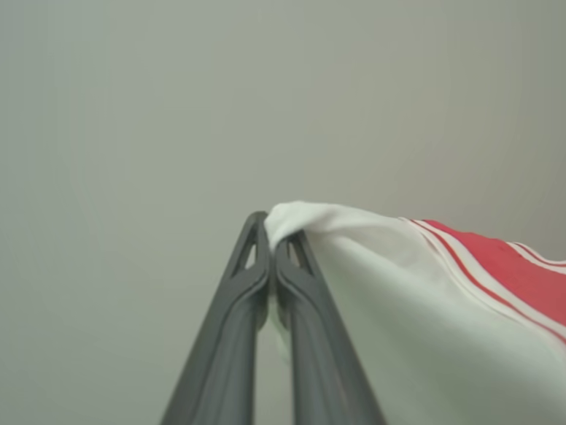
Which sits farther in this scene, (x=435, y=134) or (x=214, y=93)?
(x=435, y=134)

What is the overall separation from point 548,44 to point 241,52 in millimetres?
340

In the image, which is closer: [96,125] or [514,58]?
[96,125]

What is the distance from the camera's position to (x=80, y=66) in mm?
314

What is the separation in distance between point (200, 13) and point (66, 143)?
7.07 inches

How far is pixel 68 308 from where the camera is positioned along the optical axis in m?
0.358

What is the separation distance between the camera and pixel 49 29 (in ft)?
1.001

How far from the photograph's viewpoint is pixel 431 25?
14.46 inches

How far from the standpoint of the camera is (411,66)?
1.224ft

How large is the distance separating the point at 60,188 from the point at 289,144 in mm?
231

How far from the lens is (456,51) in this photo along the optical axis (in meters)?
0.377

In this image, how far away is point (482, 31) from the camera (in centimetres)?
37.8

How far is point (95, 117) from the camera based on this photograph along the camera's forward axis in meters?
0.323

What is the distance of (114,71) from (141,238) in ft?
0.544

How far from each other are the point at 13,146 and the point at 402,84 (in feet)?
1.273

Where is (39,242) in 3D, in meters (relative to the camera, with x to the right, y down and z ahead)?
(-0.242, 0.030, 0.335)

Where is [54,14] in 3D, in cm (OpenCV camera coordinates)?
(-21.3, -18.4, 30.4)

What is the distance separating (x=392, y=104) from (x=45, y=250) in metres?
0.387

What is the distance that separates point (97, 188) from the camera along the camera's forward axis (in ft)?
1.098

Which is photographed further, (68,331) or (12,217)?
(68,331)

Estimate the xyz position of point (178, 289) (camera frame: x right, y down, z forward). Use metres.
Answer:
(-0.117, 0.086, 0.394)
